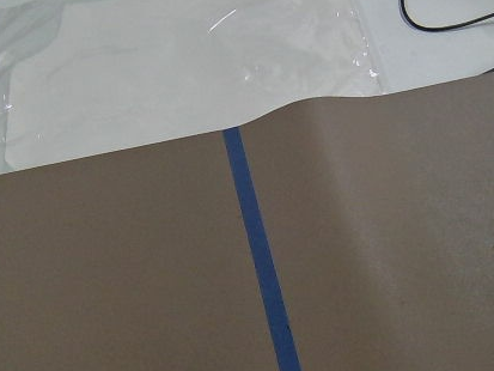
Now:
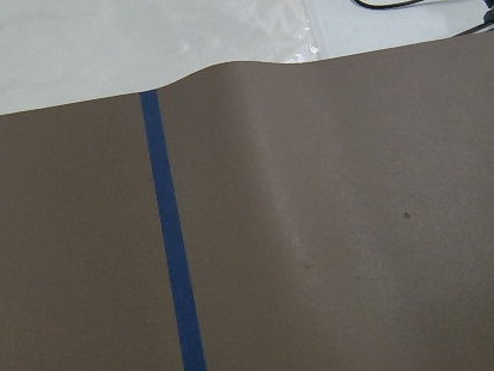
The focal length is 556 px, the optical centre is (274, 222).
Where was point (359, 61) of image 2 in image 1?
[435, 92]
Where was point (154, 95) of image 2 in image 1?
[237, 132]
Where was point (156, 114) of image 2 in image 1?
[239, 151]
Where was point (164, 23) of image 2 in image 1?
[225, 53]
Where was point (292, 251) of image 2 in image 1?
[385, 287]
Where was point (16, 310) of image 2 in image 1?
[121, 349]
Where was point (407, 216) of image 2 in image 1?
out of view
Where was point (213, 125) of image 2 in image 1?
[296, 161]
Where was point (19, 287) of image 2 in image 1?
[123, 326]
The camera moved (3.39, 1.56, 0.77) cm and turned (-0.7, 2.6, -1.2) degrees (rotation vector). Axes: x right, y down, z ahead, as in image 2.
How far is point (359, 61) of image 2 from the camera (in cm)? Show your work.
Same point in image 1: (435, 92)
Lens distortion: small
Corrected for the turn = (435, 92) rotated by (0.7, -2.6, 1.2) degrees = (411, 90)
Disparity in x = 411 − 359 = 52 px
Pixels from centre = 411 − 274 = 137 px
Depth = (focal length × move right − pixels from centre × move ahead) / disparity = (556 × 3.39 − 137 × 0.77) / 52 = (1884.84 − 105.49) / 52 = 1779.35 / 52 = 34.2 cm
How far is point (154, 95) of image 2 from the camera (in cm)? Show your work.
Same point in image 1: (237, 132)
Lens distortion: small
Corrected for the turn = (237, 132) rotated by (0.7, -2.6, 1.2) degrees = (213, 124)
Disparity in x = 213 − 154 = 59 px
Pixels from centre = 213 − 274 = -61 px
Depth = (focal length × move right − pixels from centre × move ahead) / disparity = (556 × 3.39 − (-61) × 0.77) / 59 = (1884.84 − (-46.97)) / 59 = 1931.81 / 59 = 32.7 cm
